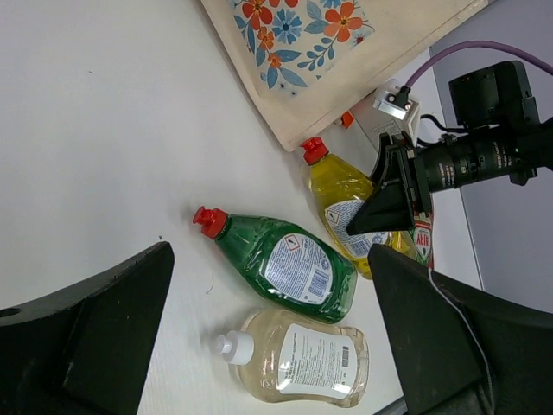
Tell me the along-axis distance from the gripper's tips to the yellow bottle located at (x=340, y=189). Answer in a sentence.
The forward offset of the yellow bottle located at (x=340, y=189) from the gripper's fingertips along the gripper's axis is 20.8 cm.
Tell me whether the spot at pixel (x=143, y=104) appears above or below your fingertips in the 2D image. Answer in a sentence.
In the 2D image, the spot at pixel (x=143, y=104) is above the fingertips.
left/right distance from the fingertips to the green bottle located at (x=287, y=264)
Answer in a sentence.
The left/right displacement of the green bottle located at (x=287, y=264) relative to the tool tip is 1.1 cm to the right.
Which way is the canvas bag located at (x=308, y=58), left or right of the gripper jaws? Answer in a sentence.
Measured against the claw, the canvas bag lies right.
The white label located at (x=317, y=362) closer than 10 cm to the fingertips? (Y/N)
N
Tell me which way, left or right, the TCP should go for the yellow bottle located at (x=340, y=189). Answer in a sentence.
With respect to the fingers, the yellow bottle located at (x=340, y=189) is located on the right.
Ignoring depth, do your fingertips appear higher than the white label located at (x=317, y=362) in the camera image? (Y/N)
Y.
